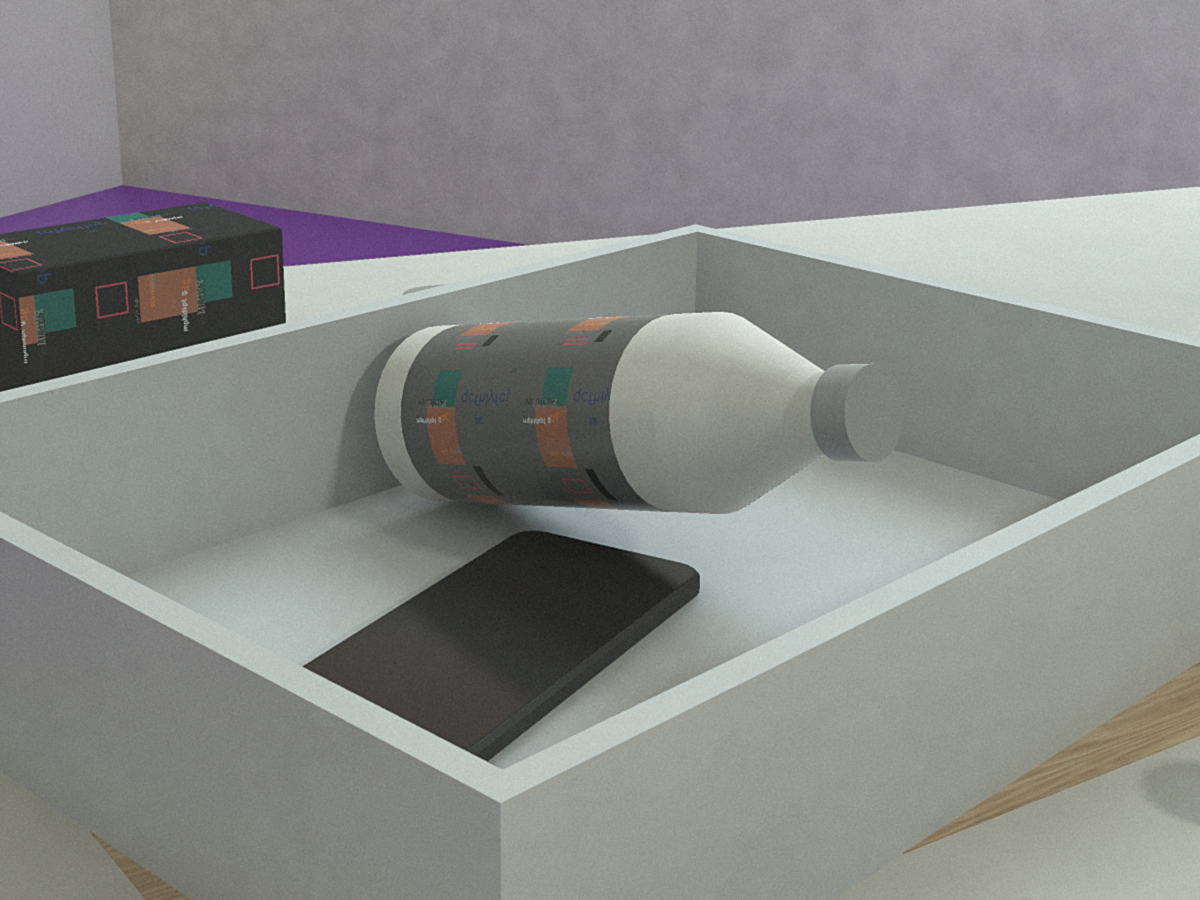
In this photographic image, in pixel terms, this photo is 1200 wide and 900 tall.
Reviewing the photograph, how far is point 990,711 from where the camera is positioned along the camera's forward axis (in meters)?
0.524

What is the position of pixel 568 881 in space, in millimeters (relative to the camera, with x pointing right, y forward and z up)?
(-7, 407, -91)

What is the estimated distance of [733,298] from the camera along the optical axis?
0.834 m

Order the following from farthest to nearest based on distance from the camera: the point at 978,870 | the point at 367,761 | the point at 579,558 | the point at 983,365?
the point at 983,365 > the point at 579,558 > the point at 978,870 > the point at 367,761

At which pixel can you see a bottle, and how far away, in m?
(622, 413), 0.619 m

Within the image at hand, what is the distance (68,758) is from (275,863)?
91 mm

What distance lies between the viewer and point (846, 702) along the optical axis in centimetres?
47.0

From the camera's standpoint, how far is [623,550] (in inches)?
26.35

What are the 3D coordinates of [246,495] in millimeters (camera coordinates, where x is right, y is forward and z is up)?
(-127, 694, -16)

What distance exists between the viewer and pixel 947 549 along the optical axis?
0.695 m

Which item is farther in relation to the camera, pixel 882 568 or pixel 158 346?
pixel 158 346

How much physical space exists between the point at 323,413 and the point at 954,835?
0.299m

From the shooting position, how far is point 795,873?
0.472 metres

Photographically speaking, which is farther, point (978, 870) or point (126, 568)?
point (126, 568)

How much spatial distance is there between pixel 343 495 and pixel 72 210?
3874mm

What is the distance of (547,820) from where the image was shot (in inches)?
15.63

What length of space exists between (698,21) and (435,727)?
133.75 inches

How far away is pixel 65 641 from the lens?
1.632 feet
